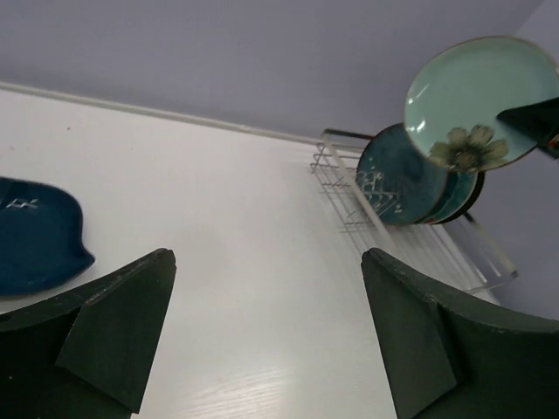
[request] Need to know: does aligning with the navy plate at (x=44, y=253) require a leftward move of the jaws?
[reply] yes
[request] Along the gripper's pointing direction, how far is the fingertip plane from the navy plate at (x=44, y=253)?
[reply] ~13cm
